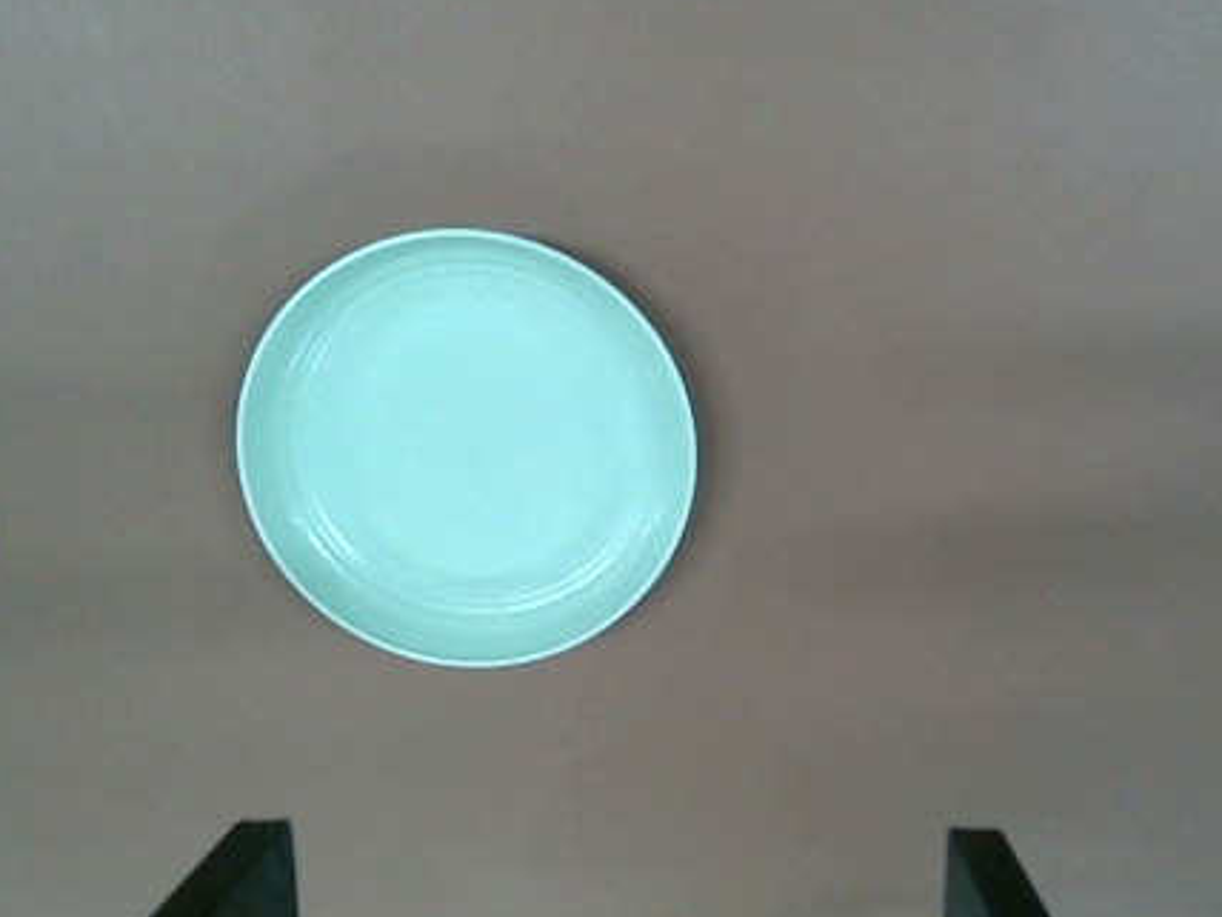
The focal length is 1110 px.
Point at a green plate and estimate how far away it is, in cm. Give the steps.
Location: (463, 449)
Edges: (238, 448), (695, 448)
Size in pixels = 695 - 238 = 457 px
Real size: about 19.9 cm
Distance from the camera = focal length * real size / size in pixels = 1110 * 19.9 / 457 = 48.3 cm
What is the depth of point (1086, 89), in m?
0.470
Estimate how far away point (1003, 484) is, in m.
0.518
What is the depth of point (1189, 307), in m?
0.497
